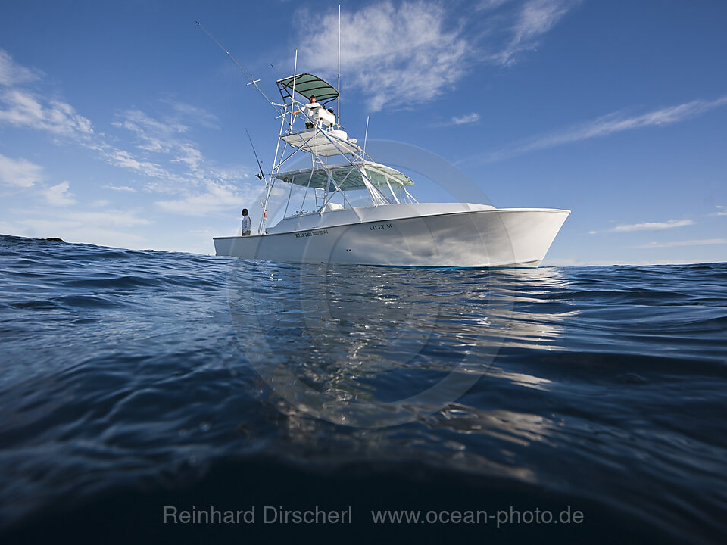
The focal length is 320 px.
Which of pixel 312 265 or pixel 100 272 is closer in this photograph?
pixel 100 272

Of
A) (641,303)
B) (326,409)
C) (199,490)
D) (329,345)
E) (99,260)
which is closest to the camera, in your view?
(199,490)

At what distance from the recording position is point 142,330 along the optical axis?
7.86ft

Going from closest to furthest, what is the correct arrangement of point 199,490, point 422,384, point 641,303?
point 199,490 < point 422,384 < point 641,303

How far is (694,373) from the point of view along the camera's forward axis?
1603 mm

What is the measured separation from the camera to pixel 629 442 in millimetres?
1039

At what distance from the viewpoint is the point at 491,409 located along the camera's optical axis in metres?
1.29

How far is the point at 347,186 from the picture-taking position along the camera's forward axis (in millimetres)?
11365

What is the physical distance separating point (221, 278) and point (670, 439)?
20.6 feet

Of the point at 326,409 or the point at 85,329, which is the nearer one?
the point at 326,409

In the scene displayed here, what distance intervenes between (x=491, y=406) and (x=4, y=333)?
3.00 metres

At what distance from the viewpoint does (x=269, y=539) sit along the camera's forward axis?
30.0 inches

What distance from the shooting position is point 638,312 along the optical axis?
3.30 meters

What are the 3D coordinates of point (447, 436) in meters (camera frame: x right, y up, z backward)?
(0.30, -0.57, -1.10)

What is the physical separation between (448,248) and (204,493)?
26.3ft

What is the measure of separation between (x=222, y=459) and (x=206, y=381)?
25.0 inches

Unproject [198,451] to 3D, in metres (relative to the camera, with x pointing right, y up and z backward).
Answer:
(-0.51, -0.56, -1.01)

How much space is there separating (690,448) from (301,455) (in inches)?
49.5

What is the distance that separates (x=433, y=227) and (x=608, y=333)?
228 inches

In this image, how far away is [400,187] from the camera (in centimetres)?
1181

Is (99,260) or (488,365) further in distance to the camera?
(99,260)

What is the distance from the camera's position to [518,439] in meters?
1.07

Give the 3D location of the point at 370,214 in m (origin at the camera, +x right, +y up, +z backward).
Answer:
(0.22, 1.64, -8.96)
